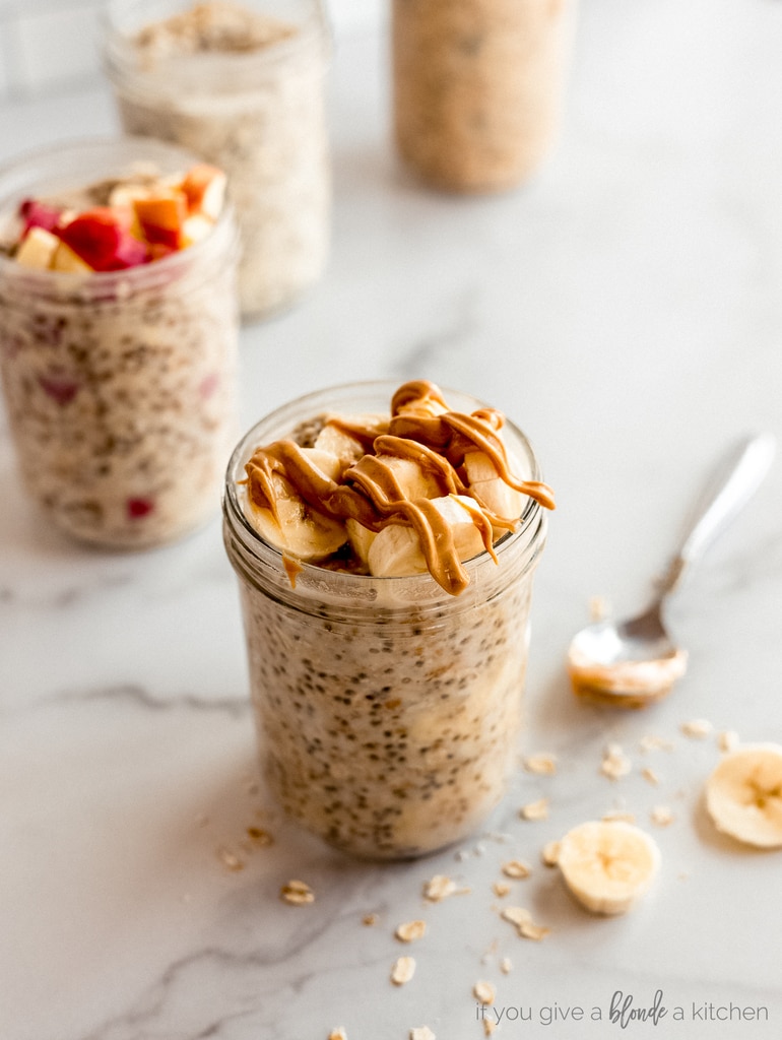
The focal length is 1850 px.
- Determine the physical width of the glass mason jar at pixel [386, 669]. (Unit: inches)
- It's about 3.0 inches across.
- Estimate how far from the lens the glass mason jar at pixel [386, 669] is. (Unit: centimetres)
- 48.9 centimetres.
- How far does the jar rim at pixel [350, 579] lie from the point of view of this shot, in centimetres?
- Somewhere near 47.6 centimetres.
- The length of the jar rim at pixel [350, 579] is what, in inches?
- Looks like 3.4 inches.
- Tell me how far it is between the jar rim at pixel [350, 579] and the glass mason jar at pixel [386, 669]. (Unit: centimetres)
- Straight line: 2.9 centimetres.
